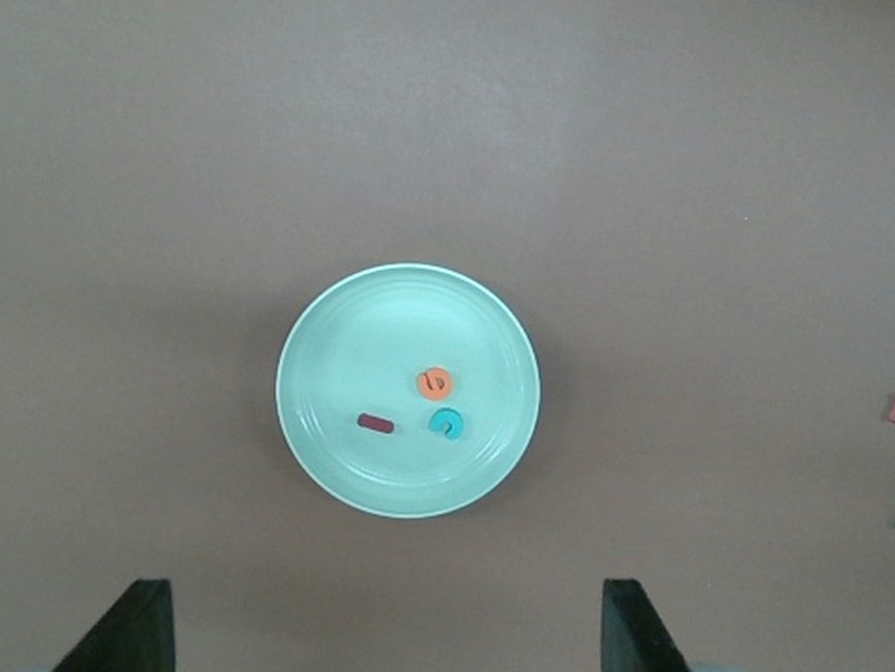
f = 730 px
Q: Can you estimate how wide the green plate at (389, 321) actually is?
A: About 197 mm across.
